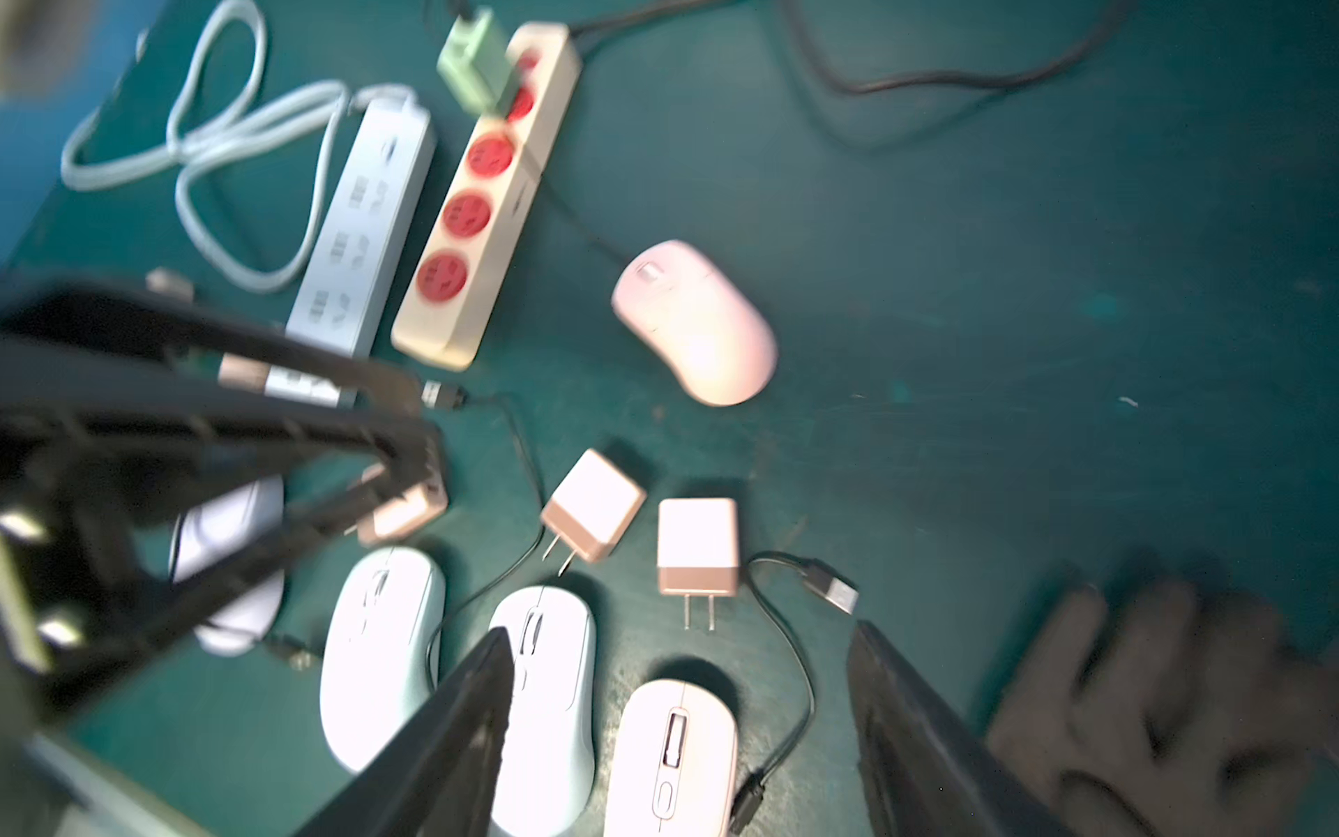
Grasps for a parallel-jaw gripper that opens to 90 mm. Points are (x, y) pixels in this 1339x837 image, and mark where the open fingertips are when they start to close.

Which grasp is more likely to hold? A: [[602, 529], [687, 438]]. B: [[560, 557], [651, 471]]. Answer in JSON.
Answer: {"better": "B", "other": "finger_hits_object"}

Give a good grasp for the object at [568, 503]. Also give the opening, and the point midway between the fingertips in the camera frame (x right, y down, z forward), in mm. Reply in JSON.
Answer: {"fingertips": [[562, 474], [642, 541]], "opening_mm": 63, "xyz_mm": [-41, 62, 279]}

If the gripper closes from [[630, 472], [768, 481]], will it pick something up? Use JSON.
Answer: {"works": false, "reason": "misses"}

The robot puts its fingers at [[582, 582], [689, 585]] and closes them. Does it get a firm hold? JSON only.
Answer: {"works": false, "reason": "finger_hits_object"}

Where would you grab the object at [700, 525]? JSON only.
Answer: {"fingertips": [[645, 545], [756, 546]]}

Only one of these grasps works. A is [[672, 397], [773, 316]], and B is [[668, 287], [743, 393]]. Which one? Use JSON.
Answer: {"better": "A", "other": "too_narrow"}

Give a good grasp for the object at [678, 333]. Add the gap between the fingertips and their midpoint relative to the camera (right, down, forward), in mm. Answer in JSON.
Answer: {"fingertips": [[649, 372], [739, 283]], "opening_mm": 79, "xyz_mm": [16, -40, 299]}

